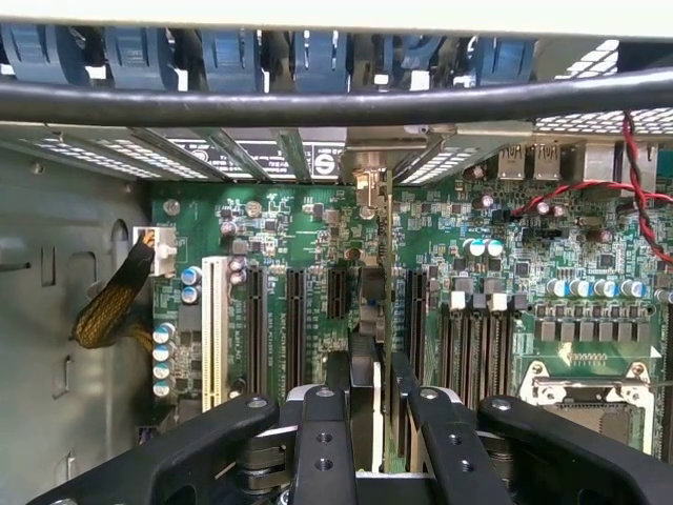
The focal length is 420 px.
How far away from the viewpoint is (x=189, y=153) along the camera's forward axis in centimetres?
14.3

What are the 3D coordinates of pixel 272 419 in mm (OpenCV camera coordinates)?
(-15, 40, 101)

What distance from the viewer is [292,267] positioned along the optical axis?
0.215m

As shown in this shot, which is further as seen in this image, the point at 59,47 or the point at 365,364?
the point at 365,364

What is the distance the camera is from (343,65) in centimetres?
9.1

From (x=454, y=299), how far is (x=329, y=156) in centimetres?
9.3

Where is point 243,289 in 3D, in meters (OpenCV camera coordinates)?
(-0.047, 0.017, 0.213)

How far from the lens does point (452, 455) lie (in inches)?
3.15

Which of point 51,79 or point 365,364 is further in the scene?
point 365,364

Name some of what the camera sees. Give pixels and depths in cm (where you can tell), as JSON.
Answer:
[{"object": "processor socket", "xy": [589, 395], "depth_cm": 22.0}, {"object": "gpu", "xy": [365, 317]}]

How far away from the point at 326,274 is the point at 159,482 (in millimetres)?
147

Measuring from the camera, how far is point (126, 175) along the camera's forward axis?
0.185 meters

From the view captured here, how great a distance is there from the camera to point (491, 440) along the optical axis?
3.90 inches

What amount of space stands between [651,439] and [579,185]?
156 mm

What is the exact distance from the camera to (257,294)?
0.212 meters

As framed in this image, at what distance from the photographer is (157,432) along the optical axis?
19.4 cm

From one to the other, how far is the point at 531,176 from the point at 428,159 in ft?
0.310

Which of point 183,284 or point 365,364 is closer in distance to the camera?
point 365,364
